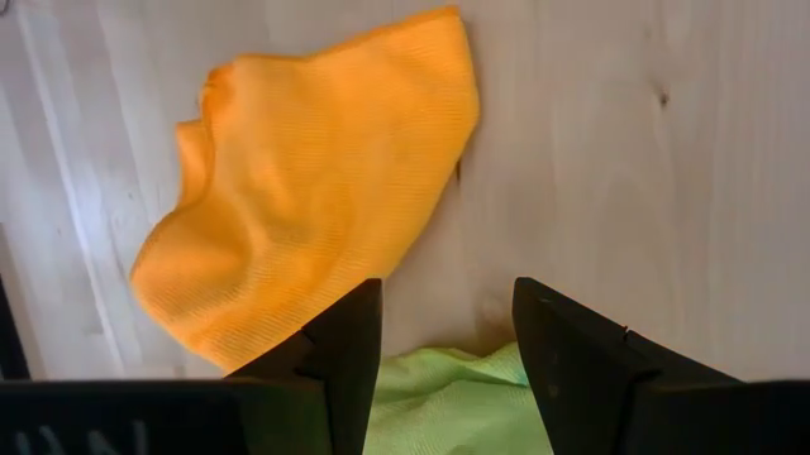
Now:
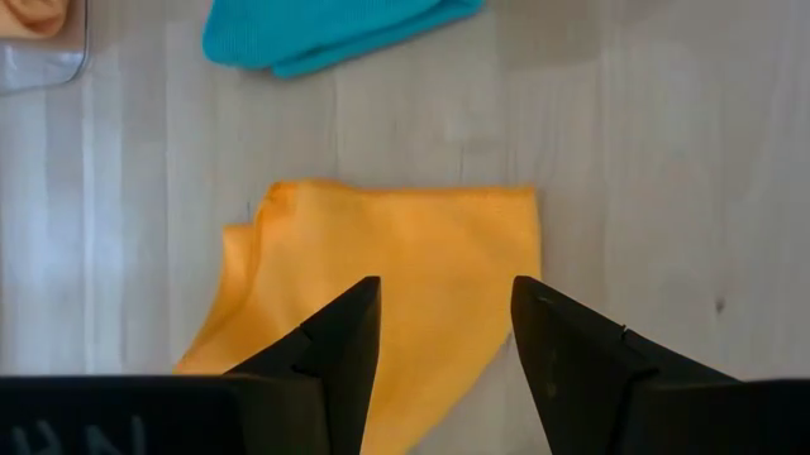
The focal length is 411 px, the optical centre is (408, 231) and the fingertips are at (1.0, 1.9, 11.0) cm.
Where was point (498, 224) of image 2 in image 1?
[427, 54]
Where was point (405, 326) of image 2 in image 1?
[353, 182]
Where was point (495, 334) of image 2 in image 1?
[441, 169]
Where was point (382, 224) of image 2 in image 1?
[318, 85]
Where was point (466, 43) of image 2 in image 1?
out of view
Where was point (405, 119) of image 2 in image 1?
out of view
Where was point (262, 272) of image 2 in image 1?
[218, 164]
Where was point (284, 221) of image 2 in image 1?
[228, 106]
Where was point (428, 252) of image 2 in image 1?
[366, 103]
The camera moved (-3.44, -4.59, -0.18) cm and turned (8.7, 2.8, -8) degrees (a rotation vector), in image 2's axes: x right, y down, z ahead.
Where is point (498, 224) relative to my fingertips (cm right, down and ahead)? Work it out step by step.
Same point in image 1: (427, 54)
Lens distortion: small
Without the rotation = (427, 54) rotated by (-8.7, -2.8, 8) degrees = (425, 127)
Shift in y = 127 − 224 = -97 px
Pixels from centre = 127 − 231 = -104 px
Depth = (focal length × move down − pixels from centre × move ahead) ÷ shift = (411 × (-4.59) − (-104) × (-0.18)) ÷ (-97) = (-1886.49 − 18.72) ÷ (-97) = -1905.21 ÷ (-97) = 19.6 cm
Right of the camera = (x − centre x) × depth ÷ focal length = (498 − 408) × 19.6 ÷ 411 = 4.3 cm
Down from the camera = (y − centre y) × depth ÷ focal length = (224 − 231) × 19.6 ÷ 411 = -0.3 cm
From the fingertips = (right, down, depth) − fingertips = (4.3, -0.3, 19.6) − (1.0, 1.9, 11.0) = (3.3, -2.2, 8.6) cm
Would closing now pinch that exact spot? no
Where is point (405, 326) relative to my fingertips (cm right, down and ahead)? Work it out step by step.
Same point in image 1: (353, 182)
Lens distortion: small
Without the rotation = (353, 182) rotated by (-8.7, -2.8, 8) degrees = (336, 236)
Shift in y = 236 − 326 = -90 px
Pixels from centre = 236 − 231 = 5 px
Depth = (focal length × move down − pixels from centre × move ahead) ÷ shift = (411 × (-4.59) − 5 × (-0.18)) ÷ (-90) = (-1886.49 − (-0.9)) ÷ (-90) = -1885.59 ÷ (-90) = 21.0 cm
Right of the camera = (x − centre x) × depth ÷ focal length = (405 − 408) × 21.0 ÷ 411 = -0.2 cm
Down from the camera = (y − centre y) × depth ÷ focal length = (326 − 231) × 21.0 ÷ 411 = 4.9 cm
From the fingertips = (right, down, depth) − fingertips = (-0.2, 4.9, 21.0) − (1.0, 1.9, 11.0) = (-1.2, 3.0, 10.0) cm
Would closing now pinch that exact spot? no
